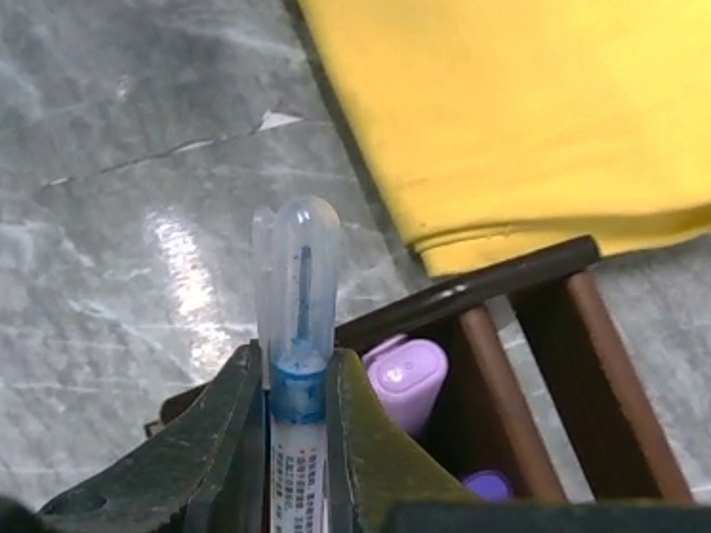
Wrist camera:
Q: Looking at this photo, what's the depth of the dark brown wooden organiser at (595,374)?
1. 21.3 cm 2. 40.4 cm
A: 1.
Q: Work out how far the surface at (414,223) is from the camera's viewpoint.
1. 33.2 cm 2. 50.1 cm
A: 1.
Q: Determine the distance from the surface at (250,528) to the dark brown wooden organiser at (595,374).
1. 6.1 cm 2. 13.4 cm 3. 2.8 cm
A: 2.
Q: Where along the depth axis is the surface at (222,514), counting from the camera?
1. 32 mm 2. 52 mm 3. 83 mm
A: 3.
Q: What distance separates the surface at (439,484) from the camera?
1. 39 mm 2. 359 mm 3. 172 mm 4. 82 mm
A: 4.
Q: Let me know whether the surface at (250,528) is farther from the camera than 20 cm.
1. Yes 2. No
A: 2.
